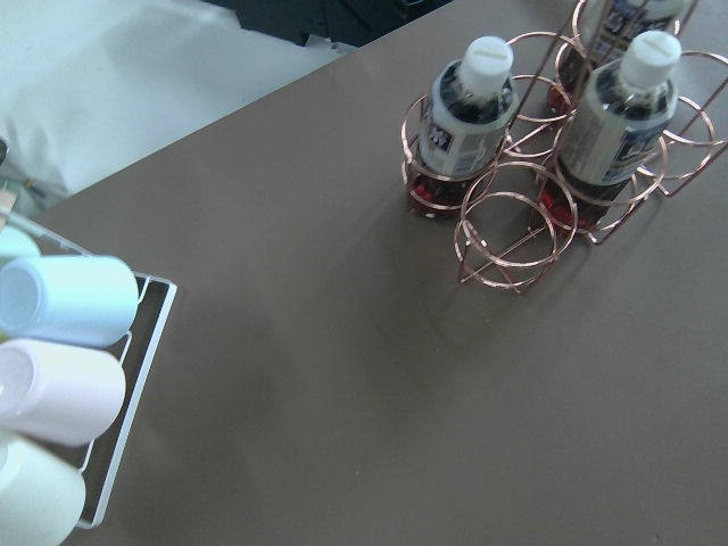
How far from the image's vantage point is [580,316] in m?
0.483

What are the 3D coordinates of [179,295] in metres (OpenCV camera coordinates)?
(-0.178, 0.018, 0.509)

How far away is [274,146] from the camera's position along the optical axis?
0.545 metres

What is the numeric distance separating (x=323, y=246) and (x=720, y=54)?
0.462 m

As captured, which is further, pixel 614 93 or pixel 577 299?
pixel 577 299

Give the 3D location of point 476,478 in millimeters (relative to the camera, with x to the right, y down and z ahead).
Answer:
(95, 172, 450)

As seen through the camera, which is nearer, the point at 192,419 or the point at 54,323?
the point at 54,323

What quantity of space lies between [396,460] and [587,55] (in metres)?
0.387

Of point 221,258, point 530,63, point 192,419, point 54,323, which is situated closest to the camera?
point 54,323

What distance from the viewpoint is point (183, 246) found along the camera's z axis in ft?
1.712

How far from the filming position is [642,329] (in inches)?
18.79

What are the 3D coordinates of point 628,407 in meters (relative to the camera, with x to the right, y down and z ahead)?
(0.229, 0.115, 0.459)

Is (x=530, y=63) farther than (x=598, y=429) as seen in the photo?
Yes

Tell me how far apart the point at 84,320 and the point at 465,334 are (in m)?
0.310

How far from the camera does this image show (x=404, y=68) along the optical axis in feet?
1.847

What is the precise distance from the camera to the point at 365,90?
0.558 metres

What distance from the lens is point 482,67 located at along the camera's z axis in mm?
353

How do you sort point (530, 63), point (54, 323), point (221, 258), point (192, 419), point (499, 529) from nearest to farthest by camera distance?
1. point (54, 323)
2. point (499, 529)
3. point (192, 419)
4. point (221, 258)
5. point (530, 63)

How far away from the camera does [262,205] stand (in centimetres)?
52.8

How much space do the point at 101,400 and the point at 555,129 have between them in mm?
473

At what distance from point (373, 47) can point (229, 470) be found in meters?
0.451

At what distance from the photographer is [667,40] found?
33.6 centimetres

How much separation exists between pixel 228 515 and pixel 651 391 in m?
0.383
